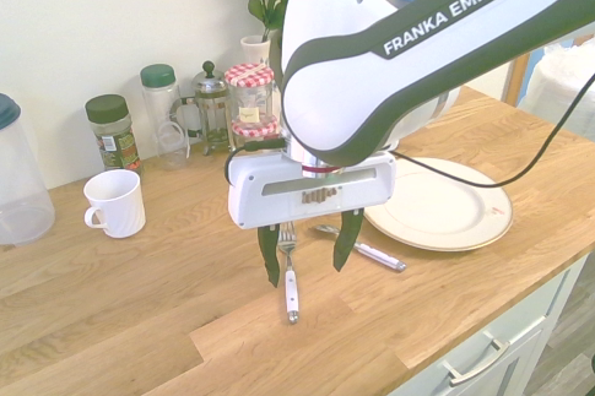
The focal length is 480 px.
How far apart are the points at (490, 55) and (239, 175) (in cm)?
28.3
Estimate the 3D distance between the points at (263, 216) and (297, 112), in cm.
19.2
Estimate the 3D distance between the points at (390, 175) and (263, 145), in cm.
16.0
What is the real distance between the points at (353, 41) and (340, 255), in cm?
34.1
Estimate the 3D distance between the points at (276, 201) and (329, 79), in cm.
21.3
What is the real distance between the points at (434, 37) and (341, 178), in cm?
26.5
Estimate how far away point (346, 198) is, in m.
0.558
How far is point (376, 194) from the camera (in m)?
0.572
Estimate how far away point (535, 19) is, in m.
0.264
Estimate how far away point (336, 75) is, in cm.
33.3
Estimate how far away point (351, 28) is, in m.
0.430
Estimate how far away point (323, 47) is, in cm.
34.2
